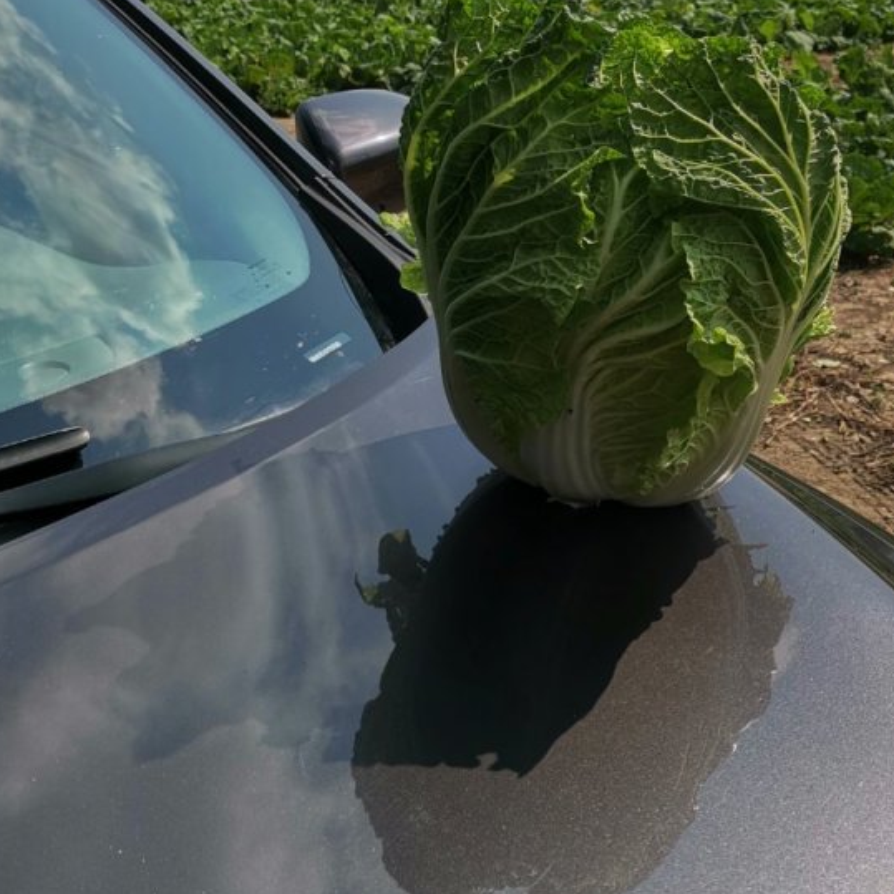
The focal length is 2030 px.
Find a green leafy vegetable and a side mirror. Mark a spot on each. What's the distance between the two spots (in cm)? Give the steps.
Green leafy vegetable: at (616, 239), depth ≈ 139.8 cm
Side mirror: at (359, 143), depth ≈ 197.3 cm
Offset in the image plane ≈ 26.1 cm
Depth offset = 197.3 - 139.8 = 57.5 cm
Straight-line distance = sqrt(offset in the image plane^2 + depth offset^2) = sqrt(26.1^2 + 57.5^2) = 63.1 cm
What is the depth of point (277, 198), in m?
1.815
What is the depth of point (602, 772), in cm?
128.7
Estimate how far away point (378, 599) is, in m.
1.402
